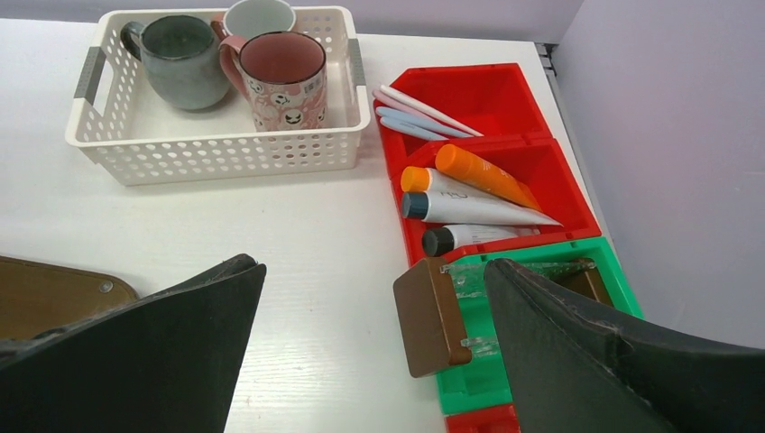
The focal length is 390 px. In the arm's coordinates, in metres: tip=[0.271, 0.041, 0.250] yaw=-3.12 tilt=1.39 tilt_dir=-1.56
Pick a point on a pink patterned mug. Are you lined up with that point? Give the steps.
Pink patterned mug: pixel (277, 74)
Where the gripper would land, going straight down: (357, 364)
Offset right in the picture ≈ -0.093 m
Offset up in the picture ≈ 0.259 m
Picture right, in the arm's axes = (cos(yaw), sin(yaw)) = (cos(-3.12), sin(-3.12)) = (-1.000, -0.022)
Picture up, in the arm's axes = (-sin(yaw), cos(yaw)) = (0.022, -1.000)
Move = offset right × picture right + offset up × picture up = -0.093 × (-1.000, -0.022) + 0.259 × (0.022, -1.000) = (0.099, -0.257) m
Target = tip + move = (0.271, 0.041) + (0.099, -0.257) = (0.370, -0.216) m
Distance to move = √(0.099² + (-0.257)²) = 0.275 m
Lined up (within 0.02 m)? 0.275 ≥ 0.02, so no
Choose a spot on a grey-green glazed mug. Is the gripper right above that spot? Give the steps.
Grey-green glazed mug: pixel (173, 49)
Where the gripper would land, going straight down: (357, 364)
Offset right in the picture ≈ -0.221 m
Offset up in the picture ≈ 0.318 m
Picture right, in the arm's axes = (cos(yaw), sin(yaw)) = (cos(-3.12), sin(-3.12)) = (-1.000, -0.022)
Picture up, in the arm's axes = (-sin(yaw), cos(yaw)) = (0.022, -1.000)
Move = offset right × picture right + offset up × picture up = -0.221 × (-1.000, -0.022) + 0.318 × (0.022, -1.000) = (0.228, -0.313) m
Target = tip + move = (0.271, 0.041) + (0.228, -0.313) = (0.499, -0.272) m
Distance to move = √(0.228² + (-0.313)²) = 0.387 m
Lined up (within 0.02 m)? 0.387 ≥ 0.02, so no
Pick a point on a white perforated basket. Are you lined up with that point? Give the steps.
White perforated basket: pixel (155, 143)
Where the gripper would land, going straight down: (357, 364)
Offset right in the picture ≈ -0.206 m
Offset up in the picture ≈ 0.186 m
Picture right, in the arm's axes = (cos(yaw), sin(yaw)) = (cos(-3.12), sin(-3.12)) = (-1.000, -0.022)
Picture up, in the arm's axes = (-sin(yaw), cos(yaw)) = (0.022, -1.000)
Move = offset right × picture right + offset up × picture up = -0.206 × (-1.000, -0.022) + 0.186 × (0.022, -1.000) = (0.210, -0.181) m
Target = tip + move = (0.271, 0.041) + (0.210, -0.181) = (0.481, -0.140) m
Distance to move = √(0.210² + (-0.181)²) = 0.277 m
Lined up (within 0.02 m)? 0.277 ≥ 0.02, so no
